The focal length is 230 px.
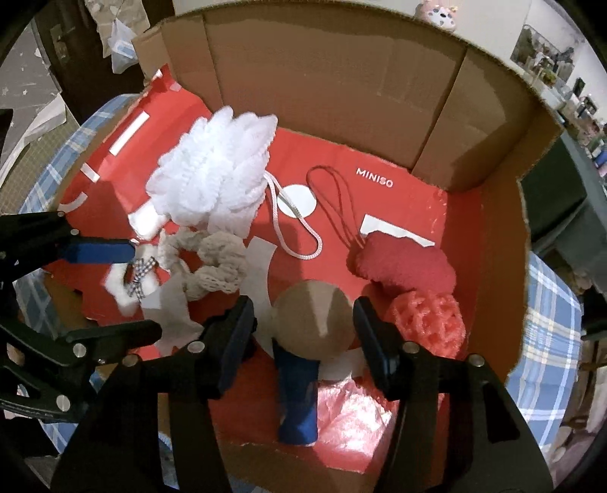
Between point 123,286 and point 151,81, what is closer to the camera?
point 123,286

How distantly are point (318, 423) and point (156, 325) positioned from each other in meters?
0.12

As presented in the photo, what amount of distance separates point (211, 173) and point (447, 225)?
0.19 m

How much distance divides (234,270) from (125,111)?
0.21 metres

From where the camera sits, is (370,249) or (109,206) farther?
(109,206)

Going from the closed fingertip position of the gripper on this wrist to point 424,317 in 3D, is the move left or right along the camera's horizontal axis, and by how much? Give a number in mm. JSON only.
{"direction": "right", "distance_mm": 59}

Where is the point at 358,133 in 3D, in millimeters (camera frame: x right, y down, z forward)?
(51, -98, 191)

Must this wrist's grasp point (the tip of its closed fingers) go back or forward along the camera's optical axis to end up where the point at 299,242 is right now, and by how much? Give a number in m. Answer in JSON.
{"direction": "forward", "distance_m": 0.044}

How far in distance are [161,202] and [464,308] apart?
8.85 inches

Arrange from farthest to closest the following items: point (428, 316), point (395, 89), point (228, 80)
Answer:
point (228, 80) → point (395, 89) → point (428, 316)

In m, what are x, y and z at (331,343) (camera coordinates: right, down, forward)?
(0.017, 0.058, 0.124)

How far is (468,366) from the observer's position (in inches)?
2.36

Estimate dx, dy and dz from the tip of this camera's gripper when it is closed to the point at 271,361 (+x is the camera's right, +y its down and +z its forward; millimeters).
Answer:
(-21, 42, 9)

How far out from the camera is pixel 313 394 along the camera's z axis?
0.12 m

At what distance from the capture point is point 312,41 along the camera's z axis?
12.7 cm

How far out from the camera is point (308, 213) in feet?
0.60

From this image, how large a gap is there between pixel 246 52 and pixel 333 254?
19.1 cm

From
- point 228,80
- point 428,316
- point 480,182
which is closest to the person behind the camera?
point 428,316

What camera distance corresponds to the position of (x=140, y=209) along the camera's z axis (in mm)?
164

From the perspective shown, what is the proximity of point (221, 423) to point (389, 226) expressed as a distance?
0.635ft

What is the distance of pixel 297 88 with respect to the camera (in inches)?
6.83

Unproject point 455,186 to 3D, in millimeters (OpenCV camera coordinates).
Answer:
(145, -52, 182)

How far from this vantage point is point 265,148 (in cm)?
13.3

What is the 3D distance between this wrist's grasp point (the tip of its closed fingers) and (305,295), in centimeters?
1.2

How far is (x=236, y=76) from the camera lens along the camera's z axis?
17.9cm

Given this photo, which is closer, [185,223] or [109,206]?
[185,223]

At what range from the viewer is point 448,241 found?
0.17 metres
